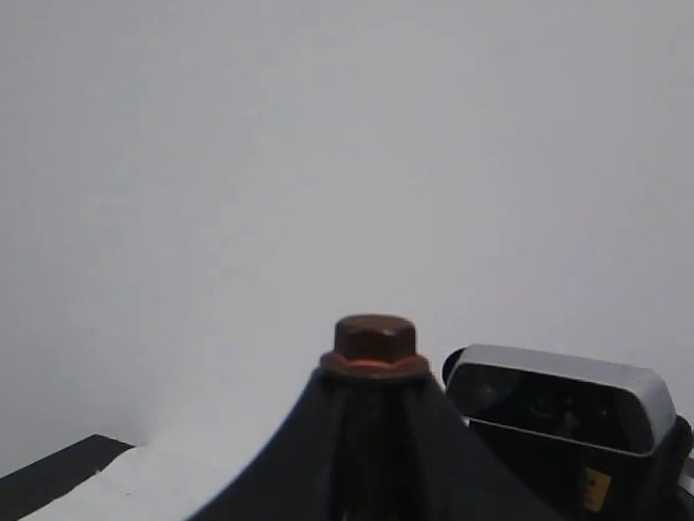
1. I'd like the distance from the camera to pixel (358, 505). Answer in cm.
approximately 10.9 cm
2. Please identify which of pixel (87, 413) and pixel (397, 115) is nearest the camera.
pixel (397, 115)
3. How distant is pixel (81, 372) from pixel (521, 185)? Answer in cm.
approximately 62.7 cm
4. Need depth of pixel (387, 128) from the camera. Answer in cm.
approximately 68.0 cm
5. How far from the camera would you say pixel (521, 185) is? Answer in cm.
approximately 65.4 cm
